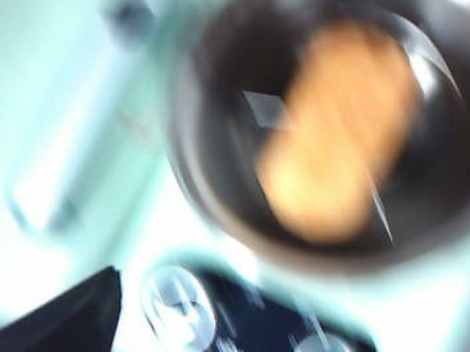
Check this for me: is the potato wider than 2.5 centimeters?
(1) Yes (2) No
(1)

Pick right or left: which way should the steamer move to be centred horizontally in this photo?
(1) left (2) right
(1)

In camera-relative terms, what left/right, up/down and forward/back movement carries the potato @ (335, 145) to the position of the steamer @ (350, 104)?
right 0.6 centimeters / up 1.7 centimeters / forward 0.1 centimeters

